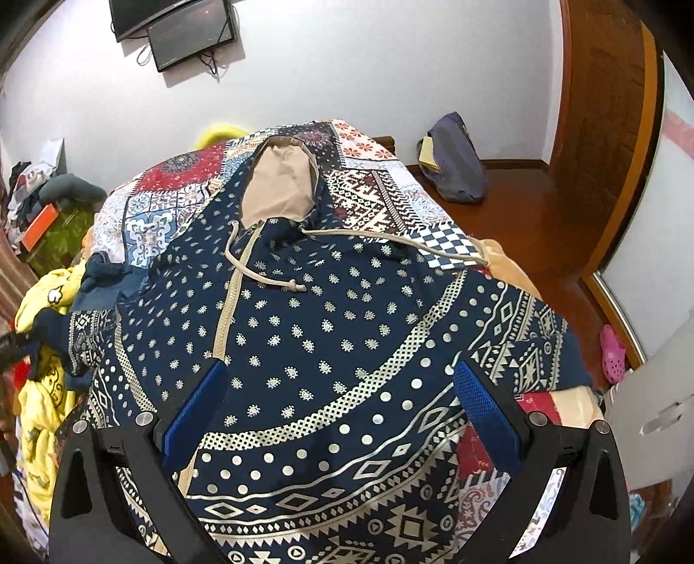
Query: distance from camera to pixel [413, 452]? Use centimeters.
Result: 15.7 cm
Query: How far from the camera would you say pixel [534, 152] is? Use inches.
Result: 53.1 in
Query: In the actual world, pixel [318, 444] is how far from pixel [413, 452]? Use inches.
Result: 2.8 in
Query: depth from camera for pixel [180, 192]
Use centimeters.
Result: 49.8 cm
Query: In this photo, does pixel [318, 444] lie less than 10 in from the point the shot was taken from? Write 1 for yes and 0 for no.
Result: 1
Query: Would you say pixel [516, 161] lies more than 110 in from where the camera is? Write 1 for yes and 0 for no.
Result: 0
